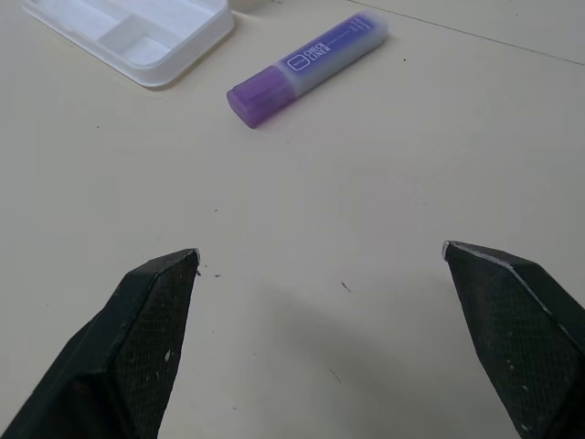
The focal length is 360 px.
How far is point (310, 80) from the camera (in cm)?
21.5
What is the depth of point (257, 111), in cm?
20.8
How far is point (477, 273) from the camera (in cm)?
8.5
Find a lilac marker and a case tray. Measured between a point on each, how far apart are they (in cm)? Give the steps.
Lilac marker: pixel (305, 69), depth ≈ 21.3 cm
Case tray: pixel (137, 36), depth ≈ 26.6 cm
Offset across the image ≈ 13.2 cm
Depth offset = 26.6 − 21.3 = 5.3 cm
Straight-line distance = √(offset across the image² + depth offset²) = √(13.2² + 5.3²) = 14.2 cm
